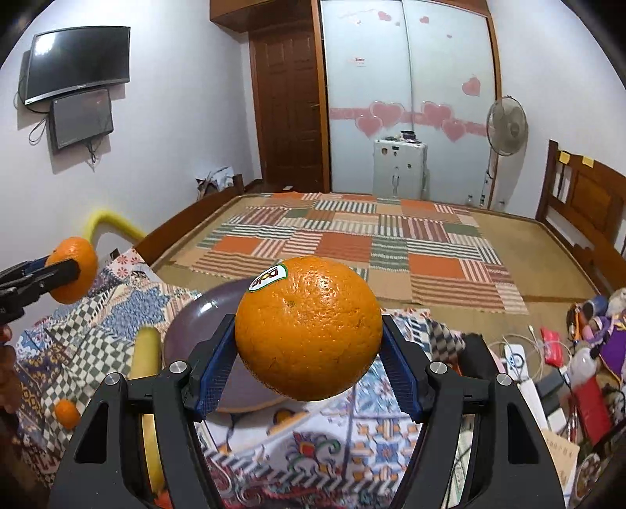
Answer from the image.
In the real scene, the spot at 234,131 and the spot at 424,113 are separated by 6 ft, point to point.
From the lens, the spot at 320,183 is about 9 ft away.
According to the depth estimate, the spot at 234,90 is 7 ft from the camera.
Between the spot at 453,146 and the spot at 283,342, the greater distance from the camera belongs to the spot at 453,146.
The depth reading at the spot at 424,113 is 5 ft.
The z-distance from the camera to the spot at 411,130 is 5 ft.
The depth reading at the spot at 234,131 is 7 ft.
